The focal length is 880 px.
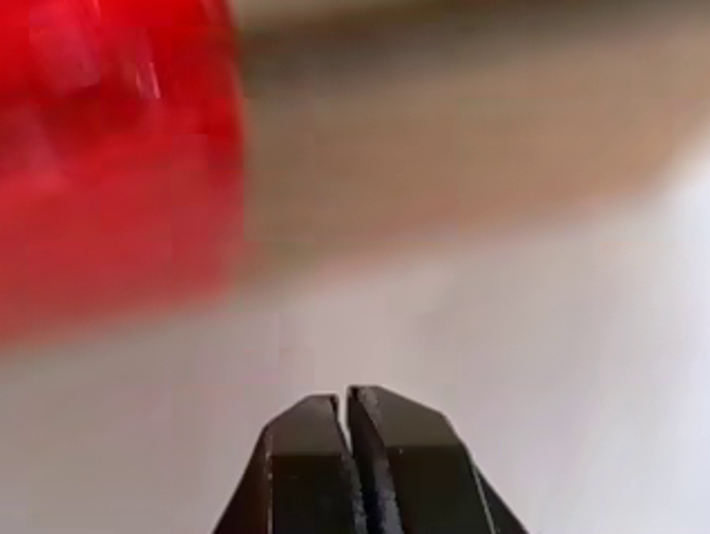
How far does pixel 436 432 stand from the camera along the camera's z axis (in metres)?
0.08

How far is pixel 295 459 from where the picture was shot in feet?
0.24

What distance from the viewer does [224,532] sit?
6.8cm

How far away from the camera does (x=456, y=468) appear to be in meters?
0.07

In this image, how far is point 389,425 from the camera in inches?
3.03

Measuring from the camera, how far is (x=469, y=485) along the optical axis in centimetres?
7.1

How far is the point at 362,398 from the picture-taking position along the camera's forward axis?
0.273ft

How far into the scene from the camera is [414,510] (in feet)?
0.22
